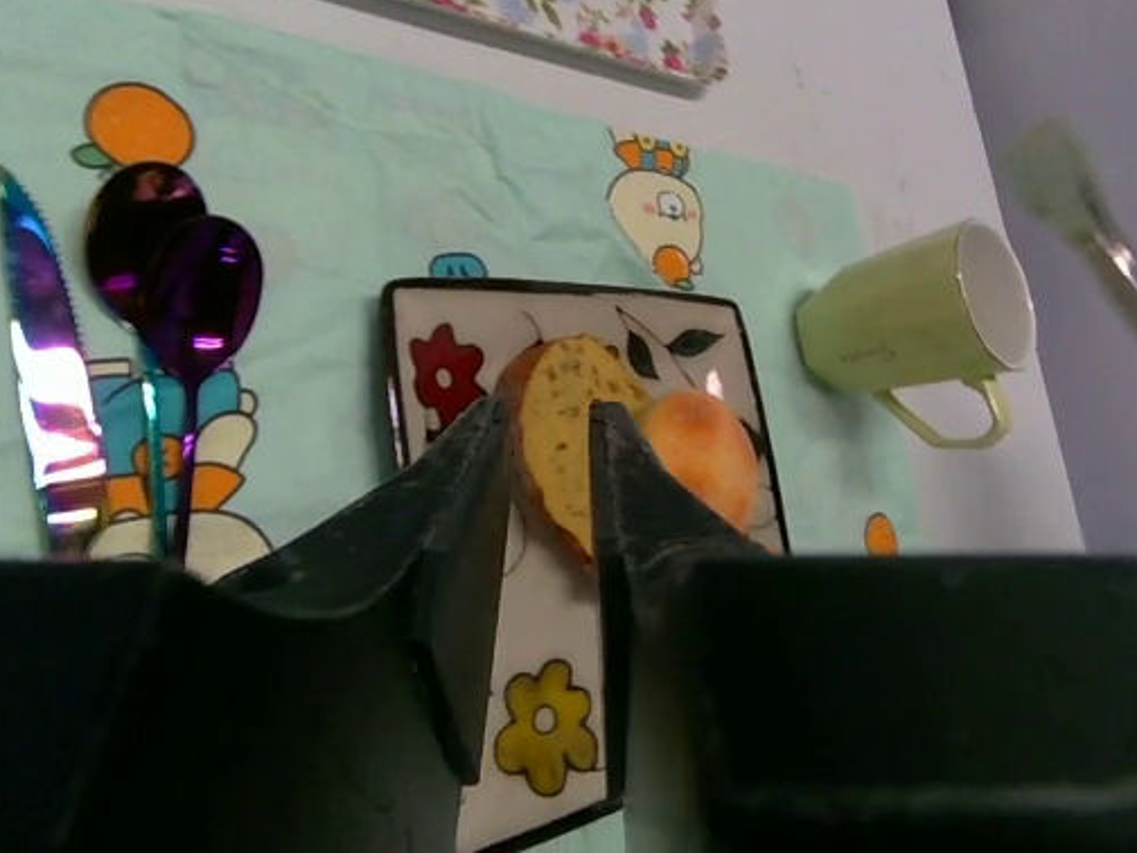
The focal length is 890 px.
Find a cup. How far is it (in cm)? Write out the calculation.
Position in the image: (937, 310)
Opposite edges: (838, 388), (1031, 310)
Size in the image = sqrt((1031 - 838)^2 + (388 - 310)^2) = 208 px
True size ≈ 11.1 cm
Distance = focal length * true size / size in the image = 890 * 11.1 / 208 = 47.5 cm
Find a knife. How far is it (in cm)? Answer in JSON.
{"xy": [53, 389], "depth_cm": 27.2}
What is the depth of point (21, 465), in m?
0.262
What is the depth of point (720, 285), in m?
0.494
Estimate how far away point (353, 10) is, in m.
0.381
